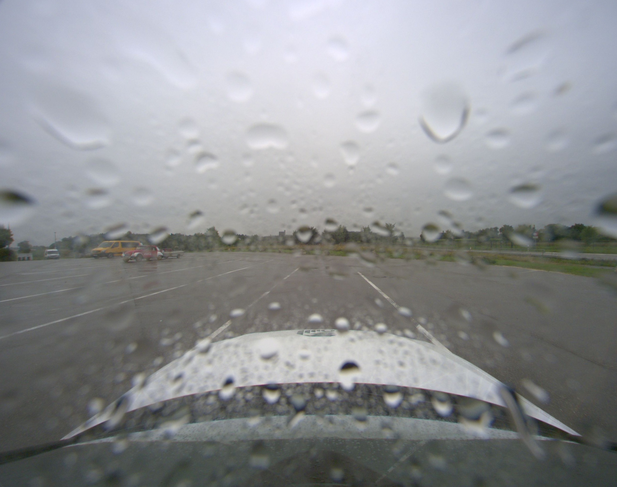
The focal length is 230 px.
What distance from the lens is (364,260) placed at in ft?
65.3

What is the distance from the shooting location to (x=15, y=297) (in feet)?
22.8

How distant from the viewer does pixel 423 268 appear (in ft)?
42.8

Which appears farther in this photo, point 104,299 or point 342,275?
point 342,275

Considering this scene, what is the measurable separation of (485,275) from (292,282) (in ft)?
26.6

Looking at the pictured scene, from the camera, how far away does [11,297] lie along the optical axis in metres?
6.85

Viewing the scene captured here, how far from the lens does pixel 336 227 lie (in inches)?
2465

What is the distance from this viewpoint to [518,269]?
1140cm

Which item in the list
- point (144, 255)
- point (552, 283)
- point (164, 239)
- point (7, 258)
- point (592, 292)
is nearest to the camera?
point (592, 292)

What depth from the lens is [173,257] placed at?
26.0 m

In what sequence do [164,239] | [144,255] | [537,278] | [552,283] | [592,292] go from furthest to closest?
[164,239] → [144,255] → [537,278] → [552,283] → [592,292]

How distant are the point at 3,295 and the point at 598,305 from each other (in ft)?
53.4

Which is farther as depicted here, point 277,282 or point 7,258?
point 7,258

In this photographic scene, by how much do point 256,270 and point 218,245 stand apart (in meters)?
71.1

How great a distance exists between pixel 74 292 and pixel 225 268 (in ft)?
23.8

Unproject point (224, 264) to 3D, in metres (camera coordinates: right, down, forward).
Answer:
(-7.05, 1.73, 18.35)

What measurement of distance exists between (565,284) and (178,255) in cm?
2975

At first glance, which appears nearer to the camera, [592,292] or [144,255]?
[592,292]

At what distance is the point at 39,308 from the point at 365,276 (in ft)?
34.1

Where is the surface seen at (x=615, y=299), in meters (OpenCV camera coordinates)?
(7.39, 1.37, 5.63)

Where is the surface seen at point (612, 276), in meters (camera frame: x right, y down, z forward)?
(10.64, 1.19, 8.19)

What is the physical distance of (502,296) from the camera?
20.5 feet

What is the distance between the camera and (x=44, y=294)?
7323 millimetres
